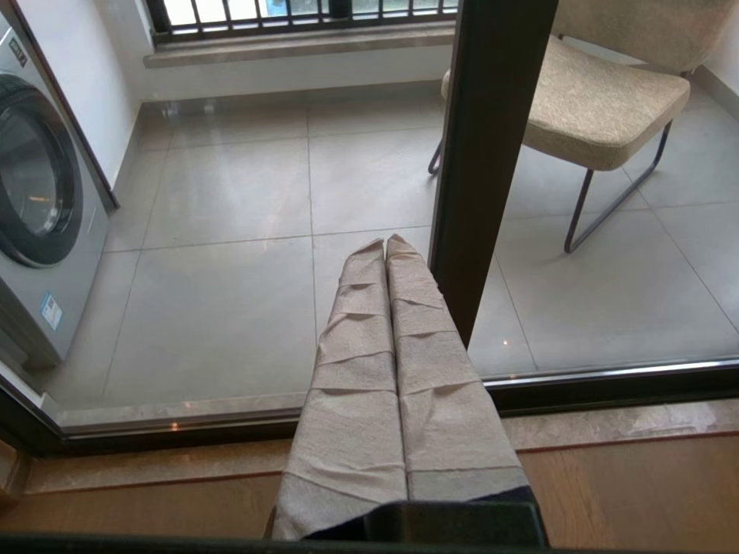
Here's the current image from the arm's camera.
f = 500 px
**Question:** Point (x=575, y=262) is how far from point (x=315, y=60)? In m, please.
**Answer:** I get 1.02 meters.

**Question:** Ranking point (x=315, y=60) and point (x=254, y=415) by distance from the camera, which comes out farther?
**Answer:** Probably point (x=315, y=60).

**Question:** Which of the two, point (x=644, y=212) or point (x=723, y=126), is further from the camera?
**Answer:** Point (x=723, y=126) sits farther back.

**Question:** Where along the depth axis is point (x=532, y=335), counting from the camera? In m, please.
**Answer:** Maybe 1.25 meters.

